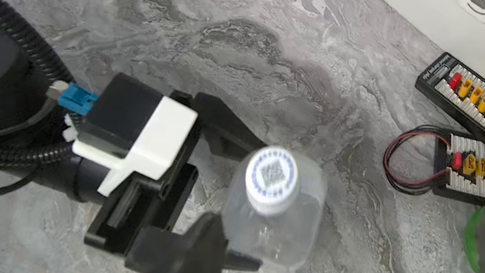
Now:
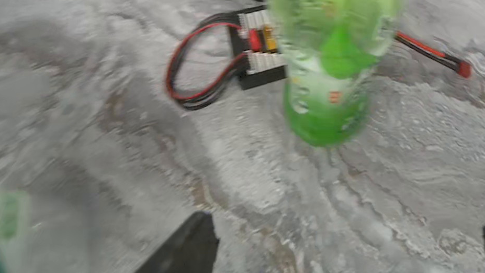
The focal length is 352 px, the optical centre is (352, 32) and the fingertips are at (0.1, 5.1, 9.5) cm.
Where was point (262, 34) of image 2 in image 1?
[464, 159]
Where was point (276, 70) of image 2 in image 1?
[465, 194]
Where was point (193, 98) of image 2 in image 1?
[401, 182]
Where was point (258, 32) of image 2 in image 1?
[461, 155]
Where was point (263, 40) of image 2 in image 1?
[463, 164]
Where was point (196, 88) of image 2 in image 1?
[403, 174]
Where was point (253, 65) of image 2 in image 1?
[451, 182]
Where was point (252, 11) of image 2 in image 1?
[461, 135]
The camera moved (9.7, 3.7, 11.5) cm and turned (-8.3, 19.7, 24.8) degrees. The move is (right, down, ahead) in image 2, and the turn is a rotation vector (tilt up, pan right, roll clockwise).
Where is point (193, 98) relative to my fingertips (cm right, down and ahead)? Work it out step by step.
In image 1: (401, 182)
Lens distortion: small
Corrected for the turn = (401, 182) rotated by (8.3, -19.7, -24.8) degrees = (328, 117)
Shift in x = 328 - 193 = 135 px
Pixels from centre = 328 - 352 = -24 px
Depth = (focal length · move right - pixels from centre · move ahead) / shift = (352 · 9.7 - (-24) · 11.5) / 135 = (3414.4 - (-276)) / 135 = 3690.4 / 135 = 27.3 cm
Right of the camera ≈ -12.3 cm
Down from the camera ≈ 4.8 cm
From the fingertips = (right, down, depth) - fingertips = (-12.3, 4.8, 27.3) - (0.1, 5.1, 9.5) = (-12.4, -0.3, 17.8) cm
Would closing now pinch that exact spot? no
